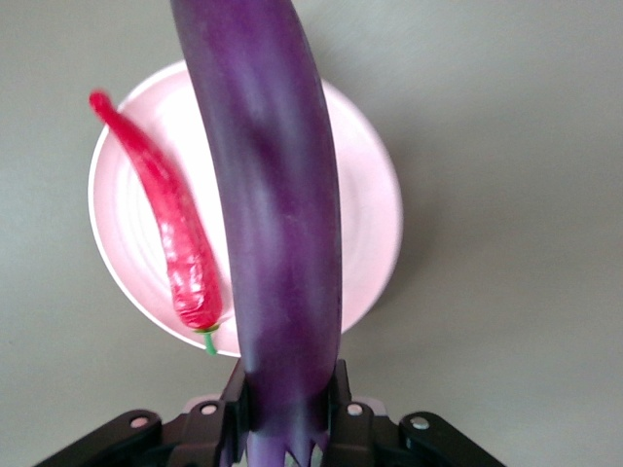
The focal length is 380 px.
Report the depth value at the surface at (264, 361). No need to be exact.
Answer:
about 13 centimeters
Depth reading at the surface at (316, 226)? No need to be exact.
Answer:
about 11 centimeters
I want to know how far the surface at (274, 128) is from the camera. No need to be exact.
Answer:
about 10 centimeters
